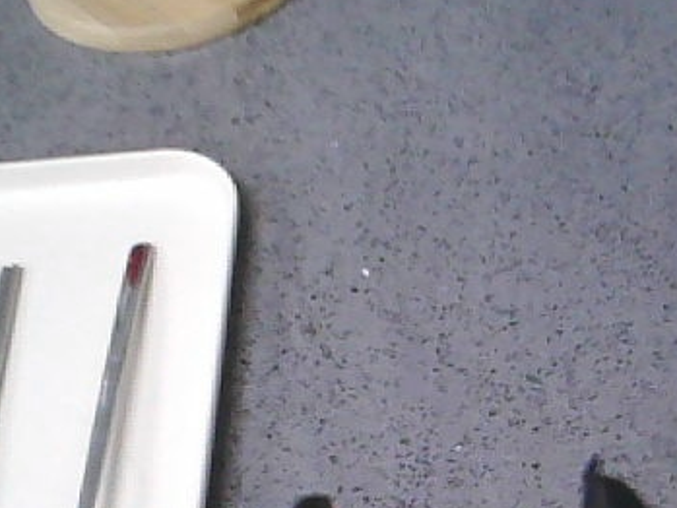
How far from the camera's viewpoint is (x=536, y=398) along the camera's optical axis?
0.32m

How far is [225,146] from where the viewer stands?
1.402 feet

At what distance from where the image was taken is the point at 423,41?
0.45 m

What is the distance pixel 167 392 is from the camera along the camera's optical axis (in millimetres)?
348

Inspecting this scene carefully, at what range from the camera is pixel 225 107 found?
0.44 metres

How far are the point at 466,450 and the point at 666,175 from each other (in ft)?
0.48

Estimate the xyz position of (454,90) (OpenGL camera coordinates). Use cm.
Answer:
(5.2, 7.3, -42.8)

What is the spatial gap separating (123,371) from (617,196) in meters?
0.20

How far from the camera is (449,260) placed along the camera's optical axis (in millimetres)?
367

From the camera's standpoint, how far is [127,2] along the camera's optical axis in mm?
484

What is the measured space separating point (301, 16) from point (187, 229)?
0.14m

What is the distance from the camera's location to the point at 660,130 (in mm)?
393

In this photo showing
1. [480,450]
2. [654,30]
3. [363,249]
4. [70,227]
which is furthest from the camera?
[654,30]

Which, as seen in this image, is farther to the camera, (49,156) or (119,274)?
(49,156)

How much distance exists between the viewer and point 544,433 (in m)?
0.31

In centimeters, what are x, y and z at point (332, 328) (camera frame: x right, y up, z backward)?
(-0.2, -2.8, -35.6)

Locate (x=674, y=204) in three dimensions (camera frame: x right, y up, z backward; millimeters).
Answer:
(132, 20, -367)

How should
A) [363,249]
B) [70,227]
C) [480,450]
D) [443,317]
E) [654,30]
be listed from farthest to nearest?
1. [654,30]
2. [70,227]
3. [363,249]
4. [443,317]
5. [480,450]

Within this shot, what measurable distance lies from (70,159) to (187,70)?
0.08 meters

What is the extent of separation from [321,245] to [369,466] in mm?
100

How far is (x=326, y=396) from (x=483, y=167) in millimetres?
123

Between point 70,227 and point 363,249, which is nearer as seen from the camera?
point 363,249

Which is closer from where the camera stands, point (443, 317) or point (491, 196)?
point (443, 317)
